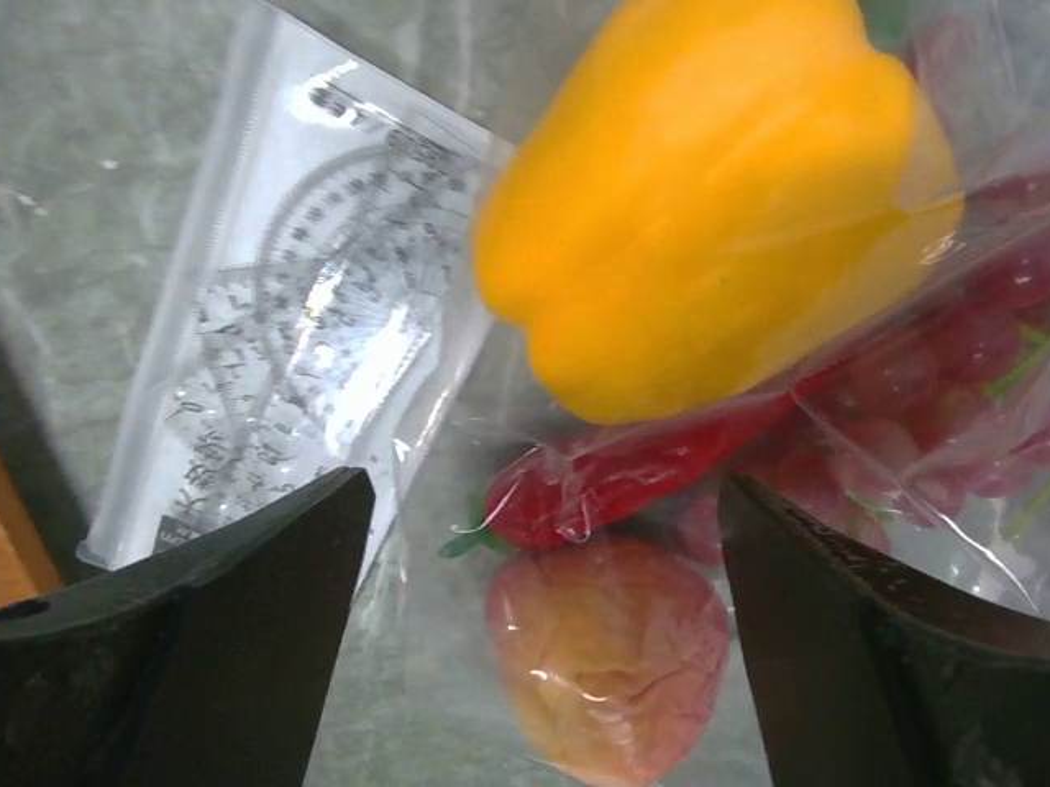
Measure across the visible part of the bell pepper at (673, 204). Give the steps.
Physical size ≈ 7.6 cm
Edges: (494, 311), (904, 67)
Apparent size = sqrt((904 - 494)^2 + (311 - 67)^2) = 477 px
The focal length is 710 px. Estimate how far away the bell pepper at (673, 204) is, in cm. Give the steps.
Distance = focal length * physical size / apparent size = 710 * 7.6 / 477 = 11.3 cm
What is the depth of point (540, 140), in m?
0.119
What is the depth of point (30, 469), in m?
0.217
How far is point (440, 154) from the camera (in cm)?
17.0
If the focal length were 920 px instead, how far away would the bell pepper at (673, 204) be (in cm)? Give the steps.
Distance = focal length * physical size / apparent size = 920 * 7.6 / 477 = 14.7 cm
